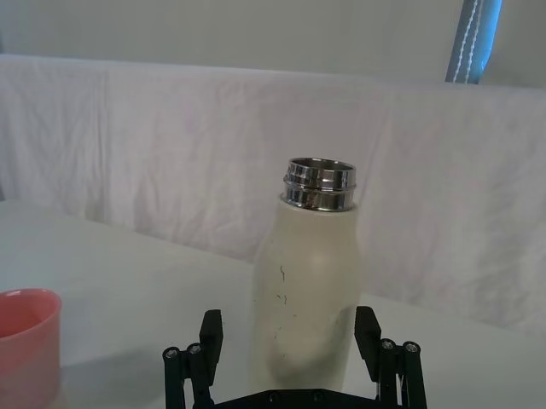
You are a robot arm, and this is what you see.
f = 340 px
Q1. How much more remote from the camera is the spot at pixel column 60, row 257 than the spot at pixel column 332, row 338? Answer in a sentence.
A1. The spot at pixel column 60, row 257 is 32.1 cm farther back.

Q2. Check whether the distance from the camera to the spot at pixel column 131, row 76 exceeds 30 cm. Yes or no?
A2. Yes

Q3. how much deeper in the frame is the spot at pixel column 519, row 302 than the spot at pixel column 241, row 343
Tell me briefly.
A3. About 11.3 cm.

Q4. Is the spot at pixel column 326, row 227 nearer to the camera than the spot at pixel column 425, row 218, or the other way round? Answer in a sentence.
A4. It looks like the spot at pixel column 326, row 227 is nearer.

